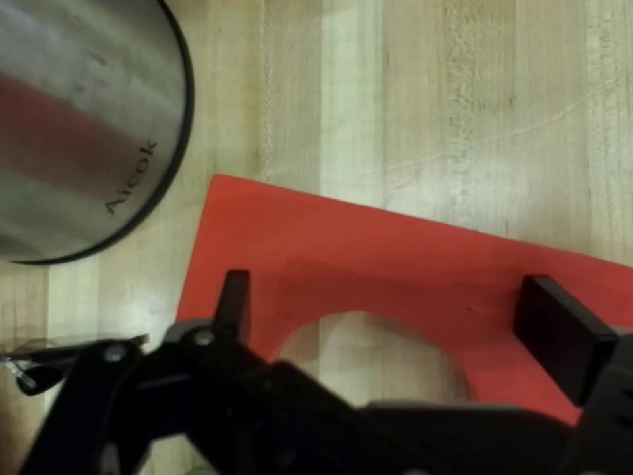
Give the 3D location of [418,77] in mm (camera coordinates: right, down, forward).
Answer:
(43, -68, 207)

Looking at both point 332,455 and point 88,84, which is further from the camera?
point 88,84

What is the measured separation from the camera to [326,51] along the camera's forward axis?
0.21 meters

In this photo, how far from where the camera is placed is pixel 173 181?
22.3cm

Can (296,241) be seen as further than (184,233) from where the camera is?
No

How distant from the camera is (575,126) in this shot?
0.641 feet

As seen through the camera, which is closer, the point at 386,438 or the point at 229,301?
the point at 386,438

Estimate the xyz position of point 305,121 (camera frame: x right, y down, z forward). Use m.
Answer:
(-0.005, -0.052, 0.214)

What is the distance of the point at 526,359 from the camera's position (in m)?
0.17

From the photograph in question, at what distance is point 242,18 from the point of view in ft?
0.72

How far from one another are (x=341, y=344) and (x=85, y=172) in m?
0.12

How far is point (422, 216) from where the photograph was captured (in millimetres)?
204

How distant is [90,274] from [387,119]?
15.6 centimetres

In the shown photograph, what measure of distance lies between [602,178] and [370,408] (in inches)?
5.93

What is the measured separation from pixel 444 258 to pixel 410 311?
0.074 ft

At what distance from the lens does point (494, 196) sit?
199 millimetres

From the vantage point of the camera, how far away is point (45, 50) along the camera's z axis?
14.3 cm
